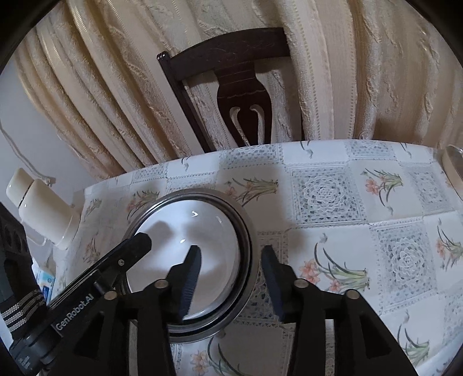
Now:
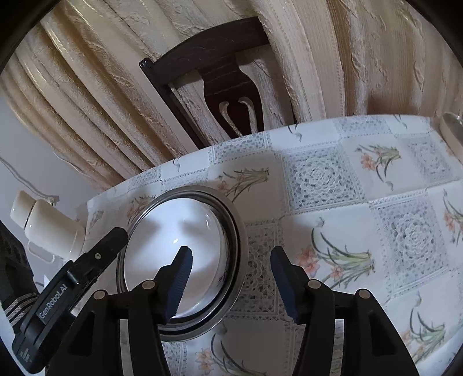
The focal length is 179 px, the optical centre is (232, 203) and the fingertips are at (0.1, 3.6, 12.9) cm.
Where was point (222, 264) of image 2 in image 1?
[235, 270]
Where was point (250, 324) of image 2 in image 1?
[249, 330]
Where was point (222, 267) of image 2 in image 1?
[235, 273]
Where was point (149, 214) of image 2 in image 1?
[158, 211]
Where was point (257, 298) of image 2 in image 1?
[259, 305]
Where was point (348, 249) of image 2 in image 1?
[347, 266]
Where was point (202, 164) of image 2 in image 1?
[212, 167]
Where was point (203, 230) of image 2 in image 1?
[214, 235]
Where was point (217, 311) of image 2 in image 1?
[224, 315]
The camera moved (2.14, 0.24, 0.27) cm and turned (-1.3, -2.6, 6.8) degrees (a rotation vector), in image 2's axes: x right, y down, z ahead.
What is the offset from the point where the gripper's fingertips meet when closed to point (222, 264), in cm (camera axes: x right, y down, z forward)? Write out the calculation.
In image 1: (235, 270)
Lens distortion: small
With the camera's turn undone = (235, 270) rotated by (1.3, 2.6, -6.8) degrees = (251, 264)
Shift in x = 251 − 222 = 29 px
Pixels from centre = 251 − 232 = 19 px
Depth = (focal length × move right − pixels from centre × move ahead) / shift = (179 × 2.14 − 19 × 0.27) / 29 = (383.06 − 5.13) / 29 = 377.93 / 29 = 13.0 cm
Right of the camera ≈ -0.8 cm
Down from the camera ≈ 4.7 cm
Offset = (right, down, depth) − fingertips = (-0.8, 4.7, 13.0) − (0.1, 3.6, 12.9) = (-0.9, 1.1, 0.1) cm
Would closing now pinch that exact spot? yes
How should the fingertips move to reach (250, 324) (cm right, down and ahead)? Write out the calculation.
In image 1: (249, 330)
Lens distortion: too large to triangulate
Estimated depth ≈ 14.7 cm
Right of the camera ≈ 1.8 cm
Down from the camera ≈ 12.0 cm
Offset = (right, down, depth) − fingertips = (1.8, 12.0, 14.7) − (0.1, 3.6, 12.9) = (1.7, 8.4, 1.8) cm
Would closing now pinch that exact spot? no
